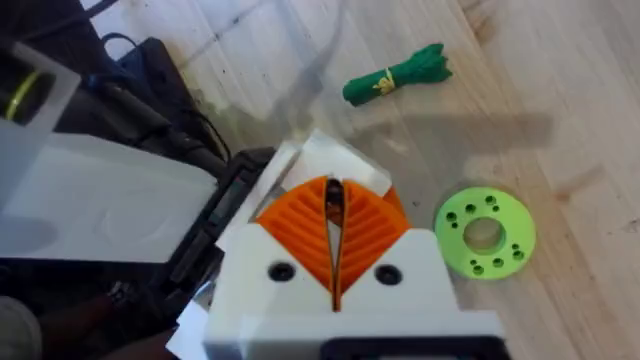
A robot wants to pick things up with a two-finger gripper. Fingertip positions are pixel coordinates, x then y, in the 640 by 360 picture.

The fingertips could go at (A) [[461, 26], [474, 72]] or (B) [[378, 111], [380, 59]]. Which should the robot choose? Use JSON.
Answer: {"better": "B", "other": "misses"}

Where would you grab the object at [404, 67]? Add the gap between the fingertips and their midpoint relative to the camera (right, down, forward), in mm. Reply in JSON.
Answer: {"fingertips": [[387, 57], [402, 99]], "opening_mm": 44, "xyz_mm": [69, -95, 361]}

